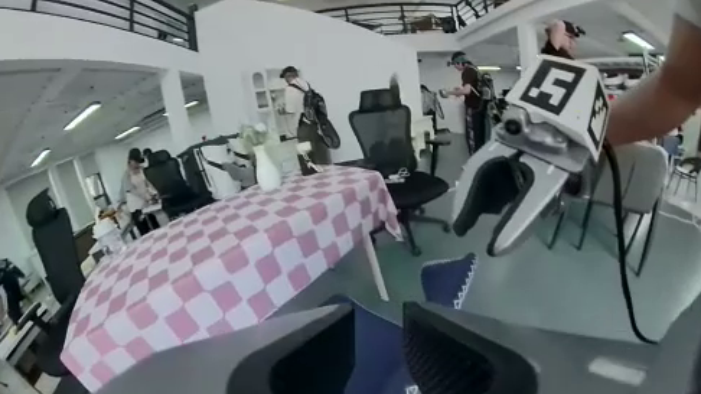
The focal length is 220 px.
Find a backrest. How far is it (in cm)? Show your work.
Pixel: (381, 129)
Opposite edges: (379, 109), (387, 174)
Span in the image = sqrt((387 - 379)**2 + (174 - 109)**2) = 65 px
Physical span ~ 52.8 cm
Distance from the camera = focal length * physical span / span in the image = 220 * 52.8 / 65 = 178.7 cm
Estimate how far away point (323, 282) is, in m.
1.38
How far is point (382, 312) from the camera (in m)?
1.10
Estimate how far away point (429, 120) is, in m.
3.68
